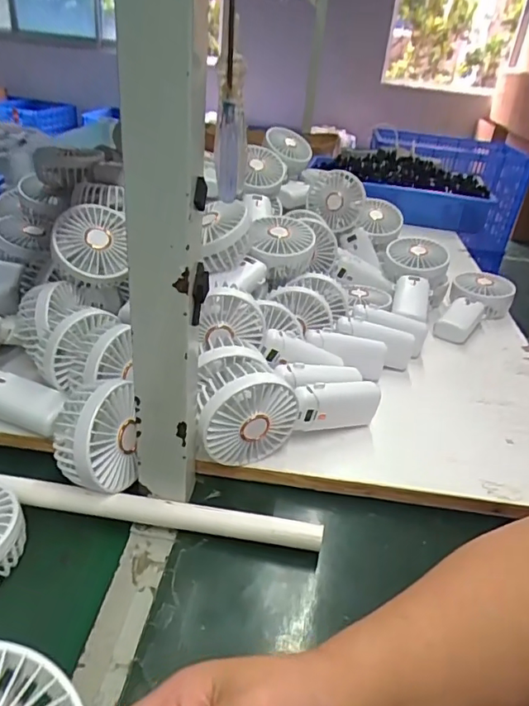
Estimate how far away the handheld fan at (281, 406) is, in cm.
46.9
